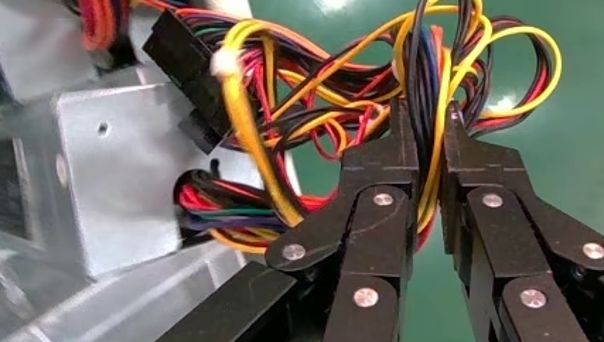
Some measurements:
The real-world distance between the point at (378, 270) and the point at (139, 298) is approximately 348 mm.
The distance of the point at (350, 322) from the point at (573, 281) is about 38 mm.
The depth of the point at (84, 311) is 405 mm.
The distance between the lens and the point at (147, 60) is 269 mm.
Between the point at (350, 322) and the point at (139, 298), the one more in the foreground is the point at (350, 322).
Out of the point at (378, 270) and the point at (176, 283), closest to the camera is the point at (378, 270).
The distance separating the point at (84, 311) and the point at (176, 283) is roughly 57 mm.
